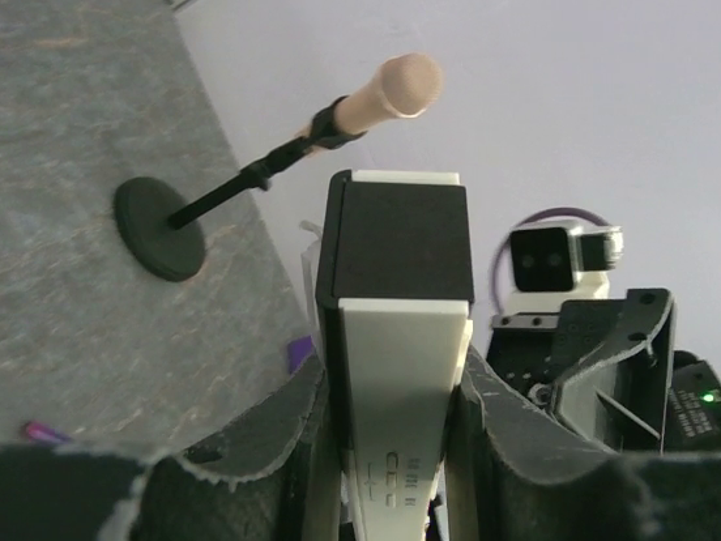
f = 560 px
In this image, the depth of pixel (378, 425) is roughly 0.109 m.
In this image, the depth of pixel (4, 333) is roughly 0.408 m.
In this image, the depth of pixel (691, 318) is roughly 0.731 m.
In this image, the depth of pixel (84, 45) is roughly 0.622 m.
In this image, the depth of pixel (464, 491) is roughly 0.089 m.
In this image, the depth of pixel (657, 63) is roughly 0.709 m.
